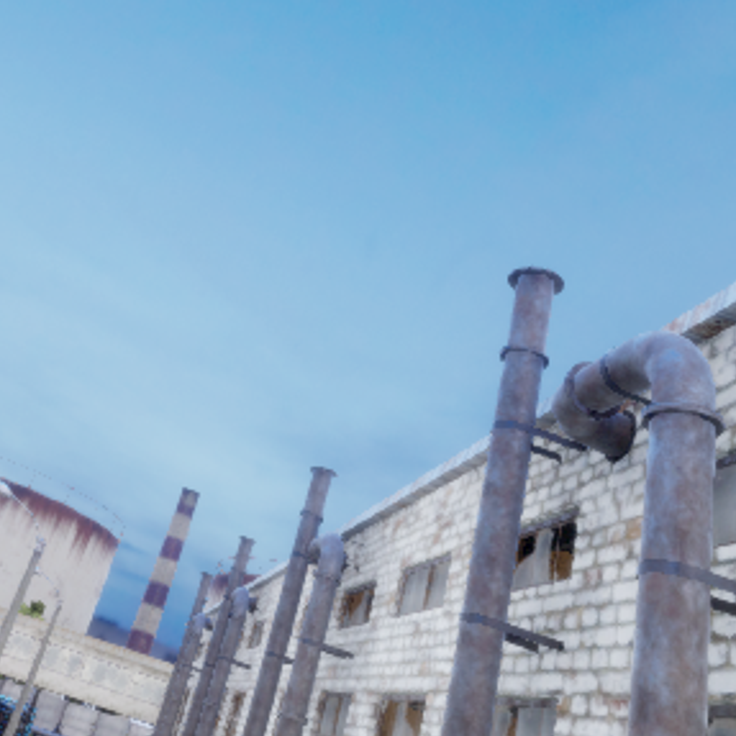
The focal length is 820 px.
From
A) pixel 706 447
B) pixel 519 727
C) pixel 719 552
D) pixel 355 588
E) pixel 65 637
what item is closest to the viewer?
pixel 706 447

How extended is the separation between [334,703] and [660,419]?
53.8 ft

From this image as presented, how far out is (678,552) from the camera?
25.9 feet

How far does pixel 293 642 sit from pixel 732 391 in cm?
1974

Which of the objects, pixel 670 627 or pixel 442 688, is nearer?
pixel 670 627

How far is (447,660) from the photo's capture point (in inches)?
584

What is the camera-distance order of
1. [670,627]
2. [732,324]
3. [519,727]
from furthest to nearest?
1. [519,727]
2. [732,324]
3. [670,627]

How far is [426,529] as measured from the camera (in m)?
18.0

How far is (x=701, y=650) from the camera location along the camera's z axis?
7.60 metres

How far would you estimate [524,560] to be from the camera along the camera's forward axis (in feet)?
67.2

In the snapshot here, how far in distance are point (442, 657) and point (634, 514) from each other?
18.6 ft

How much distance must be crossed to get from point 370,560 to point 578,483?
389 inches

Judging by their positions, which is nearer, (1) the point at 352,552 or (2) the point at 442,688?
(2) the point at 442,688

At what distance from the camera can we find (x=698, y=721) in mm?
7364

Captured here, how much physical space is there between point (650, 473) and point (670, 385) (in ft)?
2.99

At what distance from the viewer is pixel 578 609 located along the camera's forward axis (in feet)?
37.4

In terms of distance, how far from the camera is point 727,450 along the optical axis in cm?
957

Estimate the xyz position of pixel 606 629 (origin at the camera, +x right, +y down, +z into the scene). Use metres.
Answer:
(2.78, 3.09, 10.66)

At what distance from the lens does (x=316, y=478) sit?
1004 inches

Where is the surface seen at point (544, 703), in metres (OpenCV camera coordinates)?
(2.24, 4.39, 11.74)

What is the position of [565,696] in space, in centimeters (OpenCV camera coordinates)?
(236, 402, 1105)

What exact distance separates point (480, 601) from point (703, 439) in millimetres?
4252

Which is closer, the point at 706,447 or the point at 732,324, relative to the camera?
the point at 706,447
